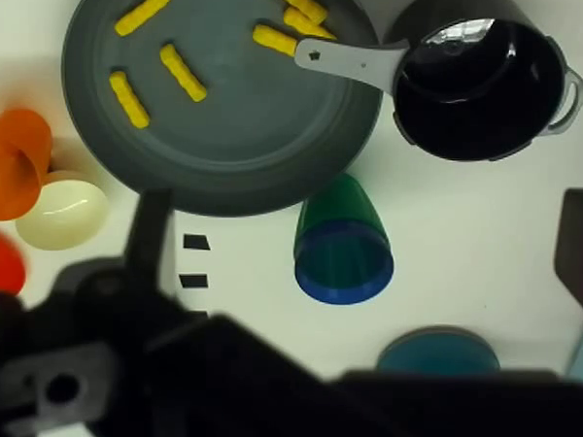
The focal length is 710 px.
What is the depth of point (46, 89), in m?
0.603
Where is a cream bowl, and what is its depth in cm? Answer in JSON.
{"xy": [63, 210], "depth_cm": 64.6}
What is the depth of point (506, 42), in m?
0.544
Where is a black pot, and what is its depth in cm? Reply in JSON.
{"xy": [474, 80], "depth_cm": 55.8}
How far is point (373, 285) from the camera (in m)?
0.566
